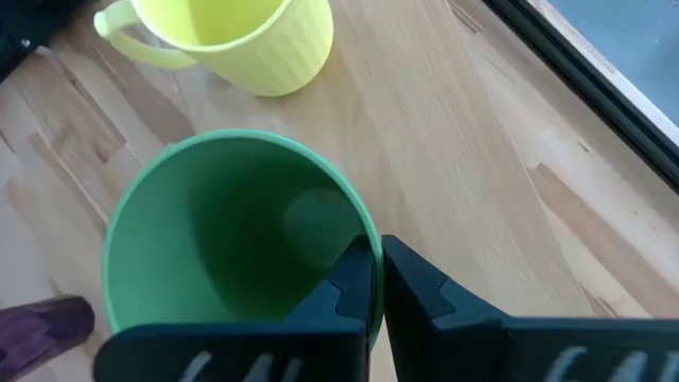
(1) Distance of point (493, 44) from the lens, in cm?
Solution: Depth: 35.8cm.
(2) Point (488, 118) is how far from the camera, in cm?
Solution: Roughly 21.8cm from the viewpoint.
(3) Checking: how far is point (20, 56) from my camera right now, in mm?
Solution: Around 434mm.
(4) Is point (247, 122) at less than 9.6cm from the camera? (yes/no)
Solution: no
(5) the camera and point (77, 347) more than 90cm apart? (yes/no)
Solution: no
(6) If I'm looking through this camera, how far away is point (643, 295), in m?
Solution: Somewhere near 0.338m.
